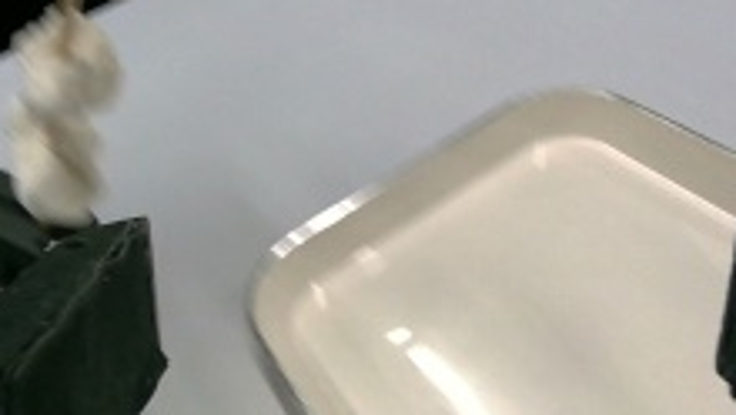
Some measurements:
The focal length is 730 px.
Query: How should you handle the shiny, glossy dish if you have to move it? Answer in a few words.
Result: Grip the rim gently, keep level
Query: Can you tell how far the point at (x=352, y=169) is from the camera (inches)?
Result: Looks like 11.7 inches.
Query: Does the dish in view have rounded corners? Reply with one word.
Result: Yes
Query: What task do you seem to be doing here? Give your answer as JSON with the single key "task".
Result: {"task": "moving a skewer of pale pieces to or from a dish"}
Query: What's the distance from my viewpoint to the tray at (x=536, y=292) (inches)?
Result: 8.8 inches from the camera.
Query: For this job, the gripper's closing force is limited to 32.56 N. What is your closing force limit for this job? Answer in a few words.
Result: 32.56 N
